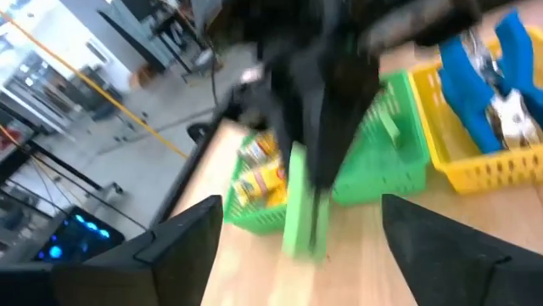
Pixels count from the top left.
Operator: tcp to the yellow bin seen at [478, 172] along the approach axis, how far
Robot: Still 10.2 centimetres.
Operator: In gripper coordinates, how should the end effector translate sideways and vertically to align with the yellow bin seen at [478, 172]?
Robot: You'd move 15.2 centimetres right and 3.1 centimetres down.
